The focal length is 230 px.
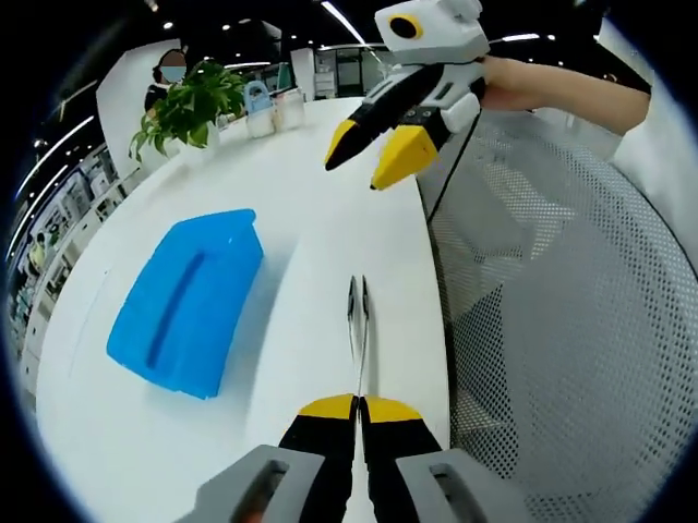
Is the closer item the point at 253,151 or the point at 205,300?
the point at 205,300

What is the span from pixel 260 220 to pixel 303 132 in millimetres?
460

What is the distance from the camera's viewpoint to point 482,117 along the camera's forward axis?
0.671 ft

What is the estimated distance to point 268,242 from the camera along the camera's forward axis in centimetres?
24.0

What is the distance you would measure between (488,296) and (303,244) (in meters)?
0.19

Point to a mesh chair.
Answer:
(567,274)

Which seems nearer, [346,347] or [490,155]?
[346,347]

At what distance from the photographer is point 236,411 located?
5.11 inches

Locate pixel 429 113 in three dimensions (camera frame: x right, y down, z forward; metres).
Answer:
(0.041, -0.102, 0.108)

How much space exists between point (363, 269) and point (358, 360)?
8.4cm

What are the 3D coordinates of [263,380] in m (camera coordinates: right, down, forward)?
(-0.072, 0.072, 0.146)

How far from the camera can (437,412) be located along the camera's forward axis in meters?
0.13

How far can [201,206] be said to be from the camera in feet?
1.05

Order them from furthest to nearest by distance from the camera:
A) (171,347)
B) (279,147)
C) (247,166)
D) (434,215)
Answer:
(279,147)
(247,166)
(434,215)
(171,347)

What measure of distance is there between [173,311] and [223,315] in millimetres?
92

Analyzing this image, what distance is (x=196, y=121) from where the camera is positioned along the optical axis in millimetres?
378

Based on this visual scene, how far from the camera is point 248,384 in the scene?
0.14 metres

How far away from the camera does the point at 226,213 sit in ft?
0.64
